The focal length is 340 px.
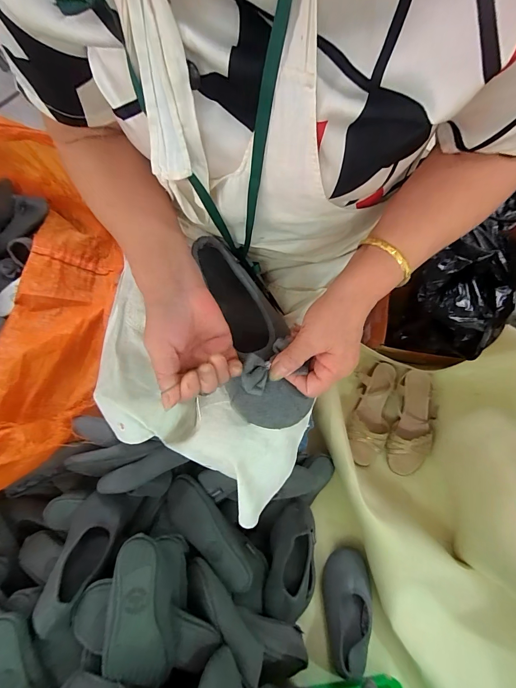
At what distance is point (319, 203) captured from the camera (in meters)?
0.280

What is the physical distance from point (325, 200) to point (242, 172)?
7.0cm

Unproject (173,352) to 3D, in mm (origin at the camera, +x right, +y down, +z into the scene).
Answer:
(-76, 8, 303)

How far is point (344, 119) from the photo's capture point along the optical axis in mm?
199

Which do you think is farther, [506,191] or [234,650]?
[234,650]

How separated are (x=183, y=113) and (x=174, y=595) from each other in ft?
2.297

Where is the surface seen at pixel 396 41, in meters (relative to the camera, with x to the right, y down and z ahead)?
(0.074, -0.162, 0.179)

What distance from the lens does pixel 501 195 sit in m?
0.302

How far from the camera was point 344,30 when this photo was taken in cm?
17.7

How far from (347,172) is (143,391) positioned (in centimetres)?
30.4

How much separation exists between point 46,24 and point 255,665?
2.798 feet

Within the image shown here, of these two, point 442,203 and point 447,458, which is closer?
point 442,203

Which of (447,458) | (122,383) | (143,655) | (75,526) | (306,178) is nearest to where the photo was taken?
(306,178)

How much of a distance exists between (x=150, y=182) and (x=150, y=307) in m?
0.131

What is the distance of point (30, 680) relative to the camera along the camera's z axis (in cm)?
53.3

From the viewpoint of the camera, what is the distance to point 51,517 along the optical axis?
0.675m

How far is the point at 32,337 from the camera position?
75.8 centimetres

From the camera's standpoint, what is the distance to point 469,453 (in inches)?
27.53

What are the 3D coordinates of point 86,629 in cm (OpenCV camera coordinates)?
(-27.4, 45.6, 53.7)

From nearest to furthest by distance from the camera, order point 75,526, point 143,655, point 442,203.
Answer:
point 442,203
point 143,655
point 75,526

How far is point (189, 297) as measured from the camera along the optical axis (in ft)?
1.054

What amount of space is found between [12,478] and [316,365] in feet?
2.125
